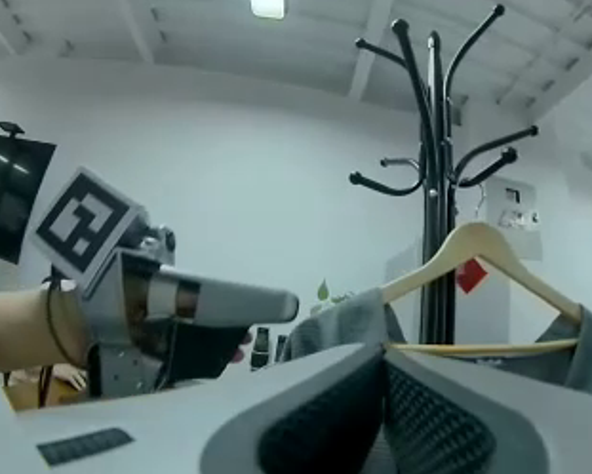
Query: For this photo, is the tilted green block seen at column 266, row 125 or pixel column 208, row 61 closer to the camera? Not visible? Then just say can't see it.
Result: can't see it
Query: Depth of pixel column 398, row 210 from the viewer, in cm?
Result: 182 centimetres
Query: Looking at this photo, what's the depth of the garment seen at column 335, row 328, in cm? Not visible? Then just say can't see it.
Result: 29 centimetres
